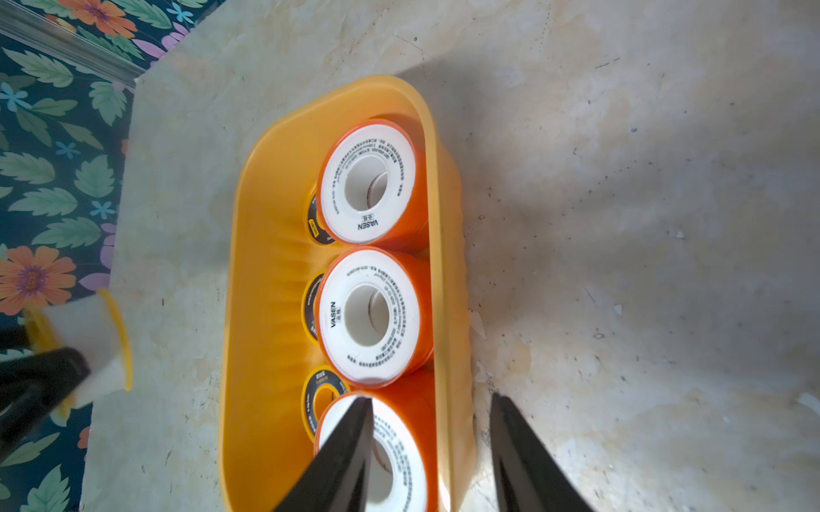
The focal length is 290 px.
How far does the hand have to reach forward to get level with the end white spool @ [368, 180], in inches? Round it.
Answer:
5 inches
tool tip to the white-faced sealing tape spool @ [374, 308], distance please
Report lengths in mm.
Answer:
75 millimeters
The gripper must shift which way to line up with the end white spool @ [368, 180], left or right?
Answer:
left
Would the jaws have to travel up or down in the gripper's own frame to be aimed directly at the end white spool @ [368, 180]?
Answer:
up
